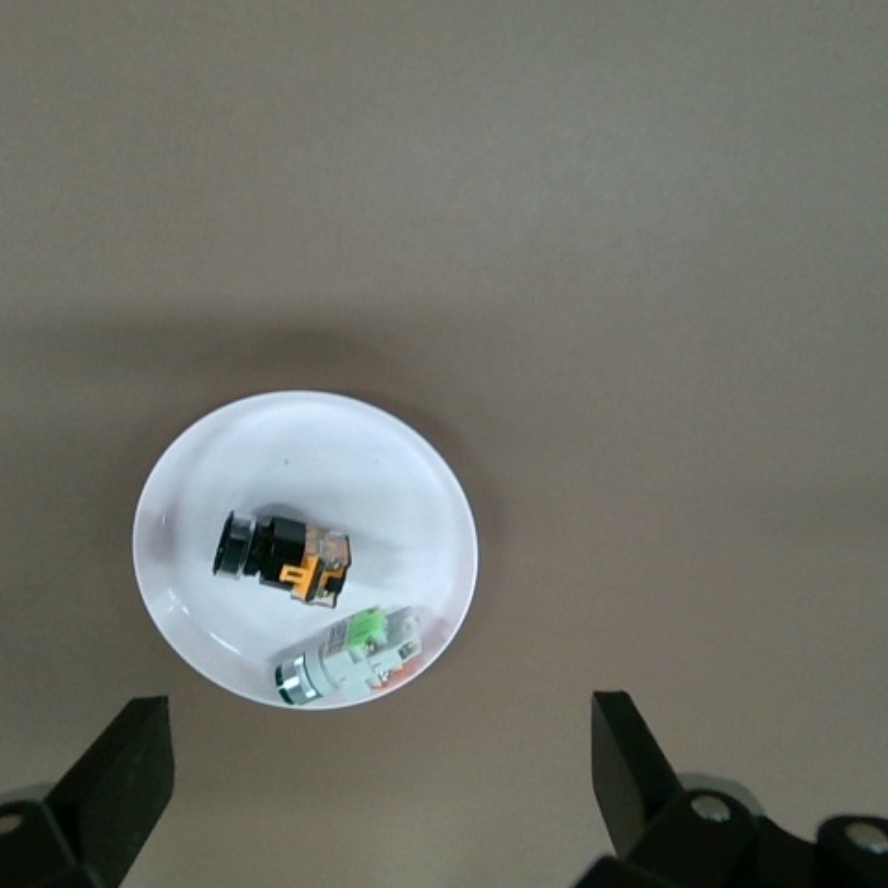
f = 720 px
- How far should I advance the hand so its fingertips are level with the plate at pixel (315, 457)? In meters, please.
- 0.227 m
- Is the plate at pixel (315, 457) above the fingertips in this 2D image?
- yes
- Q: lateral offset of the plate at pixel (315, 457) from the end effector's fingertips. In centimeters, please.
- left: 4.7 cm
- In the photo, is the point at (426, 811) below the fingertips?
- yes
